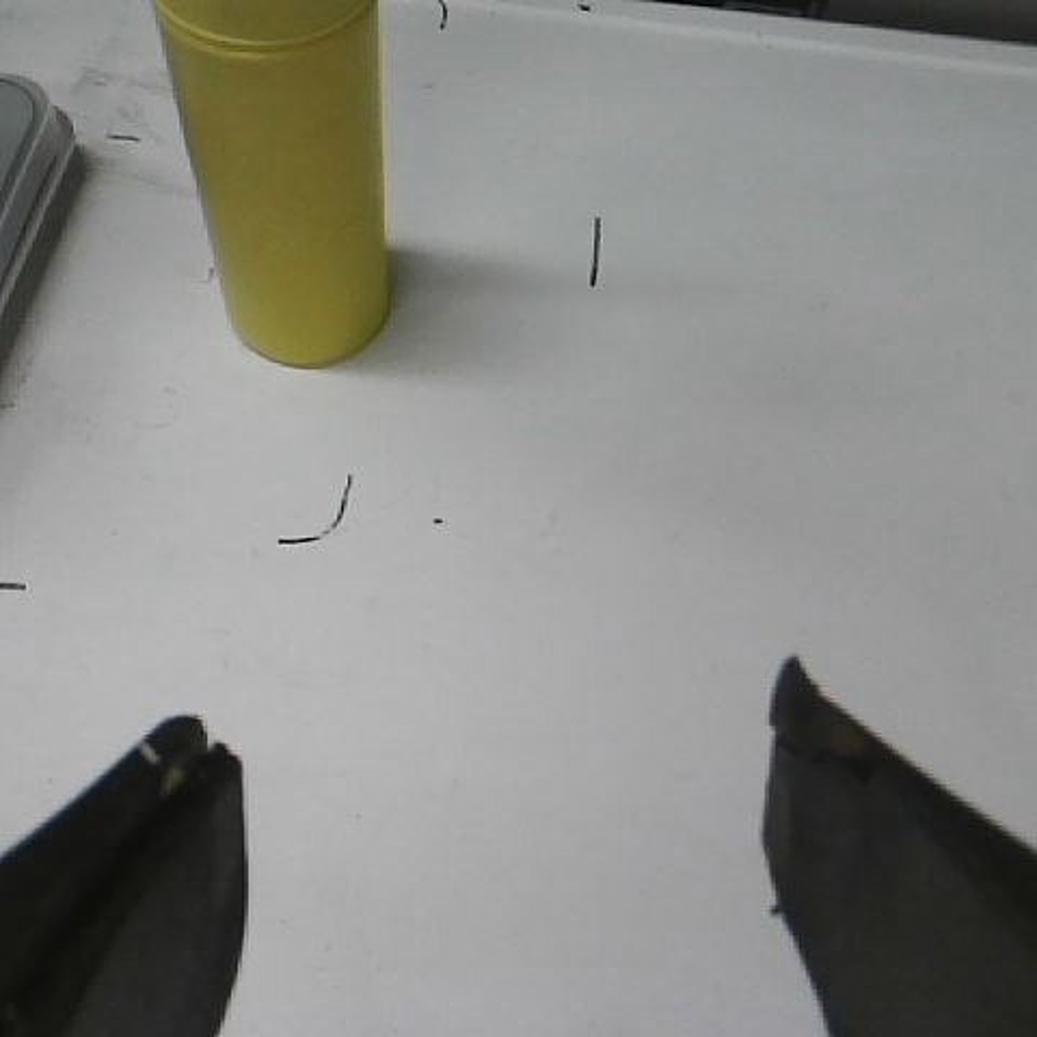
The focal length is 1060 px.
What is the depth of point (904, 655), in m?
0.367
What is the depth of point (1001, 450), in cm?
41.3
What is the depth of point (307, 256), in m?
0.360
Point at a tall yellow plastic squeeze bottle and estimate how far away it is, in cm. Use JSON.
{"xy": [275, 76], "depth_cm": 29.7}
